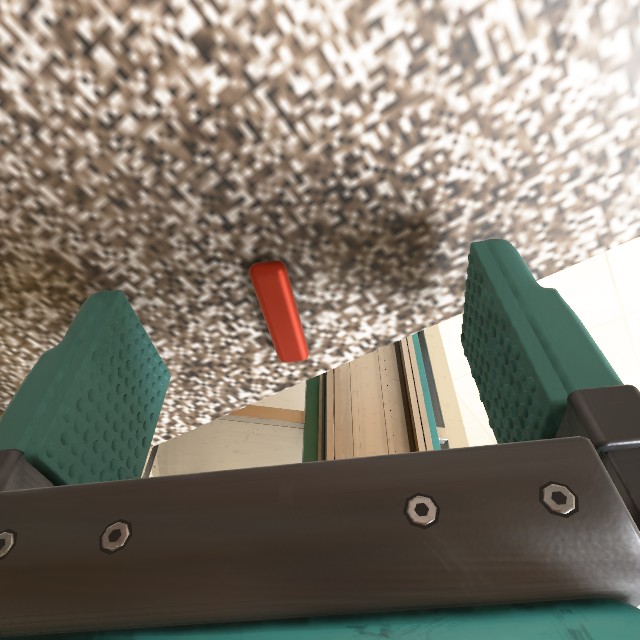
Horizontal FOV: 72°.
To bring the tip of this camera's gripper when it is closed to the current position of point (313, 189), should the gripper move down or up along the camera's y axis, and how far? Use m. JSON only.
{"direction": "up", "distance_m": 0.035}

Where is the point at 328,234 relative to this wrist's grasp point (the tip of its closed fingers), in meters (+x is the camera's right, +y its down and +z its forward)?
(0.008, -0.025, 0.001)

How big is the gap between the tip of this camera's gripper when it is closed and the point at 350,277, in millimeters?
23

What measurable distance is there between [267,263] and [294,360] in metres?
0.042

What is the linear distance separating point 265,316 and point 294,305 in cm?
1.1

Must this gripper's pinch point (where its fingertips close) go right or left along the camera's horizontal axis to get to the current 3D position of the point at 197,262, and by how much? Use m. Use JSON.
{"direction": "left", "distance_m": 0.034}

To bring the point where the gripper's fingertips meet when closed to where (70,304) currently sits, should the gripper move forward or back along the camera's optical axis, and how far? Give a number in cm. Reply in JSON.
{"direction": "forward", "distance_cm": 2.2}

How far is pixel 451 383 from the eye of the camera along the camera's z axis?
2.669ft

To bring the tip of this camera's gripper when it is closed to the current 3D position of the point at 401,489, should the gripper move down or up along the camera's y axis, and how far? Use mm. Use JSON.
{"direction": "down", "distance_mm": 25}

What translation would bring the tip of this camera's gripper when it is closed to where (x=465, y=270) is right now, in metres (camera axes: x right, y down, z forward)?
(0.052, -0.015, 0.009)

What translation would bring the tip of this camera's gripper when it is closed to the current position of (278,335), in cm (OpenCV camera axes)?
(-0.9, 0.6, 2.2)

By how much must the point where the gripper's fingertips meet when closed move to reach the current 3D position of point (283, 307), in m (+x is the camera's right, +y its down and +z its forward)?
(-0.007, -0.003, 0.013)

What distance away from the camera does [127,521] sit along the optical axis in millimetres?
64

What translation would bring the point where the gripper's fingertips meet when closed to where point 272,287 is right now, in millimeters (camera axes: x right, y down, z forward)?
(-10, -9, 7)

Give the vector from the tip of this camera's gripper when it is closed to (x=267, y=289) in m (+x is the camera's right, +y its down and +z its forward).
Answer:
(-0.011, -0.009, 0.008)

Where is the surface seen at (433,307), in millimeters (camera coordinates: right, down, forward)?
(39, -4, 151)

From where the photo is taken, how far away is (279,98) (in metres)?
0.106

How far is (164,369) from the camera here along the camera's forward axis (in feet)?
0.469

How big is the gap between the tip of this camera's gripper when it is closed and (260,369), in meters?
0.052
